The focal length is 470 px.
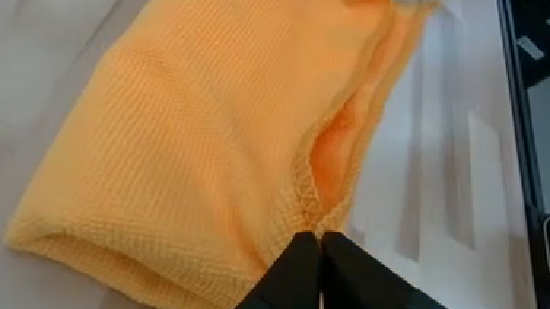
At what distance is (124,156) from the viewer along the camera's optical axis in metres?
0.149

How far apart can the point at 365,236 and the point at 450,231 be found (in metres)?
0.067

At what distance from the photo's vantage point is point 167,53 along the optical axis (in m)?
0.181

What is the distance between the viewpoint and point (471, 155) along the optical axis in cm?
30.8

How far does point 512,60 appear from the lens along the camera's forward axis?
422 mm

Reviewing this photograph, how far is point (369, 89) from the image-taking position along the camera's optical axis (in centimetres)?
23.1

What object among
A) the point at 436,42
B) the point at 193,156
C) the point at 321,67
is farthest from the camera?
the point at 436,42

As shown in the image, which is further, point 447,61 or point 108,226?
point 447,61

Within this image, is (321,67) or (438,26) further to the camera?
(438,26)

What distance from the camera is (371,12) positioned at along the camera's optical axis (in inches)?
10.68

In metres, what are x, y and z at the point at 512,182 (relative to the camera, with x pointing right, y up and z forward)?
(0.163, -0.020, 0.324)

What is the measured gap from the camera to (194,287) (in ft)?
0.484

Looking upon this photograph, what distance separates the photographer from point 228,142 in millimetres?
177

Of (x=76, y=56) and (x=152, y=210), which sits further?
(x=76, y=56)

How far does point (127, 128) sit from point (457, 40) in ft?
0.990

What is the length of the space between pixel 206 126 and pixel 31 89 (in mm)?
60

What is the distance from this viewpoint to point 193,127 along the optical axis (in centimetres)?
17.0

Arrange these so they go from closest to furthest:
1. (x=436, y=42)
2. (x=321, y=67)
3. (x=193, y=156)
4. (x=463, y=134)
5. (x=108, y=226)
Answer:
(x=108, y=226) < (x=193, y=156) < (x=321, y=67) < (x=463, y=134) < (x=436, y=42)

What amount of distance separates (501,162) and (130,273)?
273 mm

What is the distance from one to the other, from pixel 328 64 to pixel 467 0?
0.821 ft

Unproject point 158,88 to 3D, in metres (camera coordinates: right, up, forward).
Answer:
(-0.042, 0.024, 0.169)

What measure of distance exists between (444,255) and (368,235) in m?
0.054

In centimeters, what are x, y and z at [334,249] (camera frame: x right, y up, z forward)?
(1.2, -1.9, 9.4)
